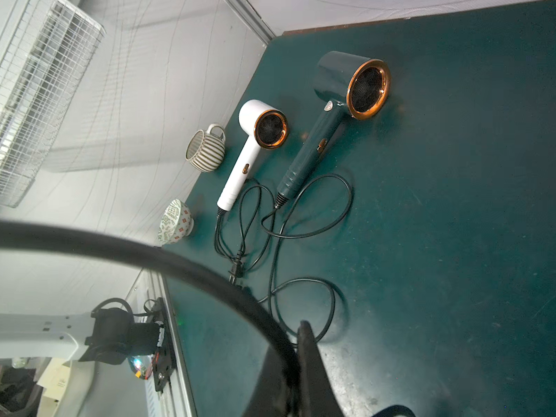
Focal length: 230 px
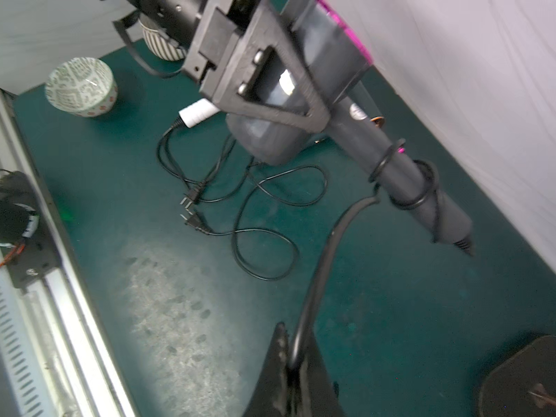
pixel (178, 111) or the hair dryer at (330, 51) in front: The hair dryer at (330, 51).
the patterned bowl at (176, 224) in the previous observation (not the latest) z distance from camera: 61.6 centimeters.
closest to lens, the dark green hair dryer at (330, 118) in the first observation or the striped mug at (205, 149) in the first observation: The dark green hair dryer.
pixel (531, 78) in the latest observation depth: 34.5 centimeters.
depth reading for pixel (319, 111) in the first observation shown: 46.1 centimeters.
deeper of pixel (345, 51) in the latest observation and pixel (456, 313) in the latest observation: Pixel (456, 313) in the latest observation.
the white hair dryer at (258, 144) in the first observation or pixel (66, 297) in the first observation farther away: Pixel (66, 297) in the first observation.
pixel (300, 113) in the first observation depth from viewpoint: 49.9 centimeters.
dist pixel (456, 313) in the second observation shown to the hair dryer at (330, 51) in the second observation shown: 48.1 centimeters.
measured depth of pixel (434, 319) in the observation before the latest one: 23.1 centimeters.
